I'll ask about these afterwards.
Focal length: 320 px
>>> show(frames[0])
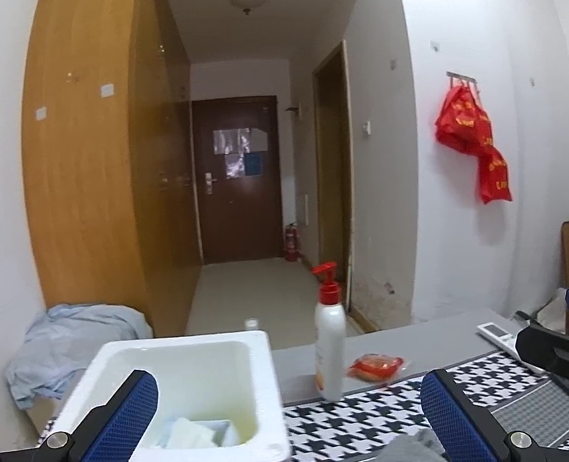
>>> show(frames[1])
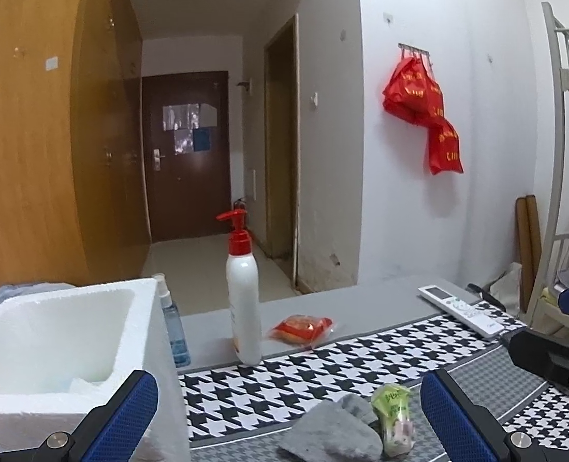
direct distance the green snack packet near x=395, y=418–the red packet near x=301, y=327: 21 cm
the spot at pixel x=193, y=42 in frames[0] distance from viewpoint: 282 cm
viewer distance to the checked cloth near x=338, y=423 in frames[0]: 36 cm
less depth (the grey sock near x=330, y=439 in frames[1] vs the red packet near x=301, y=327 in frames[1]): the grey sock
